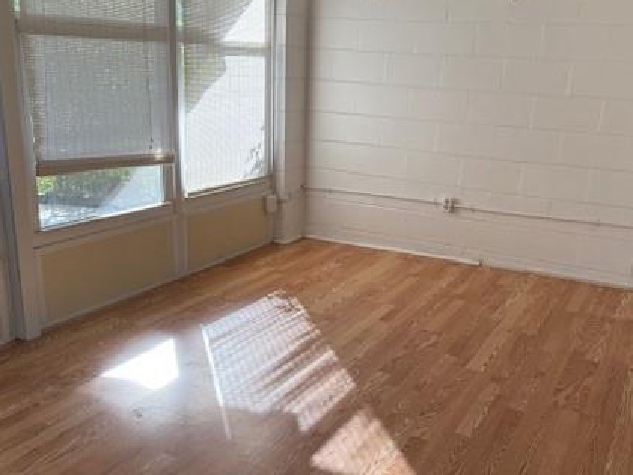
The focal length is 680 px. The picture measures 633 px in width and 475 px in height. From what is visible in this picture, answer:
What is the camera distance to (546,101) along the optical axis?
174 inches

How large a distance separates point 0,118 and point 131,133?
812mm

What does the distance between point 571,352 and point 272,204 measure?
252 centimetres

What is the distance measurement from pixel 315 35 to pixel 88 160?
2.23m

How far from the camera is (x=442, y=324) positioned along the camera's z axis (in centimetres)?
368

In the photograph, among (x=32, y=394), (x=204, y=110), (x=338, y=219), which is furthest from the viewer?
(x=338, y=219)

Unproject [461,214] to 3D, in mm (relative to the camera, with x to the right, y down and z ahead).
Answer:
(1044, -160, 4858)

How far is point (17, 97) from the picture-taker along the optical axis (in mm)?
3097

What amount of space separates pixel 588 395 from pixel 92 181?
2.67 metres

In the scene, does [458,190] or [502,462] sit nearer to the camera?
[502,462]

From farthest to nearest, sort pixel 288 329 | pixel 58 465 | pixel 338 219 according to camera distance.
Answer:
pixel 338 219
pixel 288 329
pixel 58 465

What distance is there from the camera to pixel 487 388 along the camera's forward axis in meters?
2.94

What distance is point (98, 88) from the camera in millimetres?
3517

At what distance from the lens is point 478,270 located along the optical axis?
186 inches

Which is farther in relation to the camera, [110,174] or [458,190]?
[458,190]

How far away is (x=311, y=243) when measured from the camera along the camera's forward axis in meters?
5.33

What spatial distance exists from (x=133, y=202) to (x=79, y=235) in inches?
17.9

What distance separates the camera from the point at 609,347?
3410 mm

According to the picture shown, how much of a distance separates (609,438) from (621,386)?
501 mm

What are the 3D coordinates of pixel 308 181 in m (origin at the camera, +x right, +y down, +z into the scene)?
(-0.06, -0.43, 5.39)

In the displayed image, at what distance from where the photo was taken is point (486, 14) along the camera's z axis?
4.49 metres

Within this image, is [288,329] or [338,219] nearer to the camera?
[288,329]

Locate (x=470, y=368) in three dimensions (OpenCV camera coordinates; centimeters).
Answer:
(73, 62, 314)
